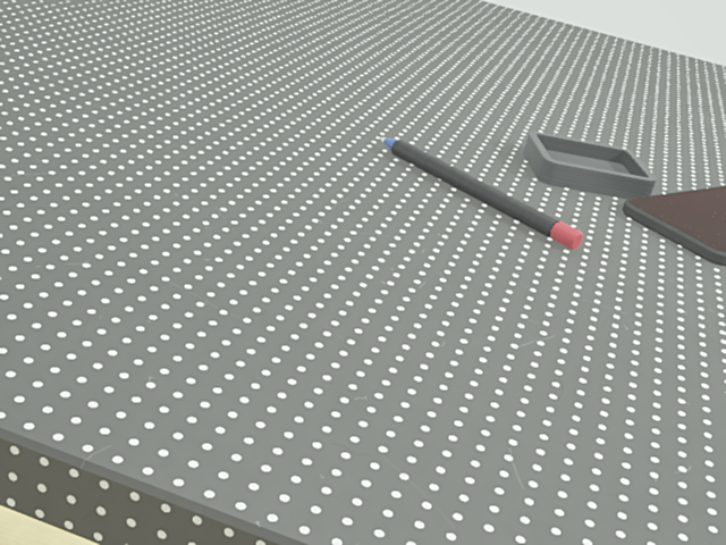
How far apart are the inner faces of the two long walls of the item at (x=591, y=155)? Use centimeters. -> ~5 cm
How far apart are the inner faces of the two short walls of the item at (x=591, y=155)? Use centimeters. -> ~7 cm
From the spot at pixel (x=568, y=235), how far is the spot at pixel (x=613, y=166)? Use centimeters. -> ~16 cm
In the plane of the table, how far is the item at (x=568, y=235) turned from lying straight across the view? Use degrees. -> ~45°
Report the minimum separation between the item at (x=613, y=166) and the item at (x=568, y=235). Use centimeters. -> ~6 cm
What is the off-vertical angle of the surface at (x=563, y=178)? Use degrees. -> ~0°
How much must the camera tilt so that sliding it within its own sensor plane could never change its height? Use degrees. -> ~64°
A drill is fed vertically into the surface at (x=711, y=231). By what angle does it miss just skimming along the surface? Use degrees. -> ~90°
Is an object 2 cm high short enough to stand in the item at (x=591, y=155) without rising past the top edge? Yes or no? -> No
